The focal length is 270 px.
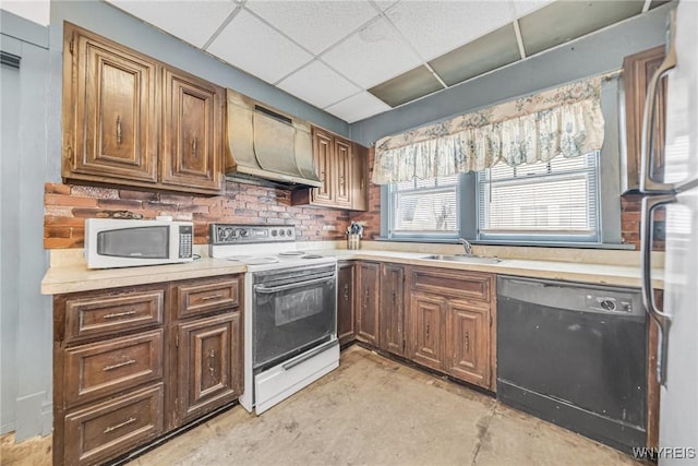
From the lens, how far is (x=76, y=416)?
4.19 ft

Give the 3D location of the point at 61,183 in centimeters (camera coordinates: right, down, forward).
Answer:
(-180, -31, 168)

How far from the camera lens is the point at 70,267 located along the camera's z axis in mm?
1633

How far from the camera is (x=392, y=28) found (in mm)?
1978

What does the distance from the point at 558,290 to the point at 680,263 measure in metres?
0.64

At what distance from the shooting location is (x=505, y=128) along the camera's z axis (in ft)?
8.00

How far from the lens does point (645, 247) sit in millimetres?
1192

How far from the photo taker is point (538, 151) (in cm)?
226

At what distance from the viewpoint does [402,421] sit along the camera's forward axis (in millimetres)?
1762

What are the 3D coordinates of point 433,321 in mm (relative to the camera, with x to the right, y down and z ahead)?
(715, 747, 2264)

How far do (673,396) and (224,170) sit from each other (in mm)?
2858

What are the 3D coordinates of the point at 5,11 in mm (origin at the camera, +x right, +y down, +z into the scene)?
(-1996, -1289, 1559)

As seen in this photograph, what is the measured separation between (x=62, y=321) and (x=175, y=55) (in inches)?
80.0

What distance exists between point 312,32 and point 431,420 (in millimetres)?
2873

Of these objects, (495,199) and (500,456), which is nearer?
(500,456)

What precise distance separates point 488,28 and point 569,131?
39.7 inches

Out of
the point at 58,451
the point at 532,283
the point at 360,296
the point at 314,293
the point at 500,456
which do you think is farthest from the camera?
the point at 360,296

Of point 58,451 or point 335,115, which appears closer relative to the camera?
point 58,451

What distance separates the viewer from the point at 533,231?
7.87 ft

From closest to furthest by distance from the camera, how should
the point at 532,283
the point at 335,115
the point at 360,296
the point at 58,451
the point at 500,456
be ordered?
the point at 58,451
the point at 500,456
the point at 532,283
the point at 360,296
the point at 335,115

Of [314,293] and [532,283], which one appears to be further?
[314,293]

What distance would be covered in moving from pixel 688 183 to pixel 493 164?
5.11ft

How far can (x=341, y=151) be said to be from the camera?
127 inches
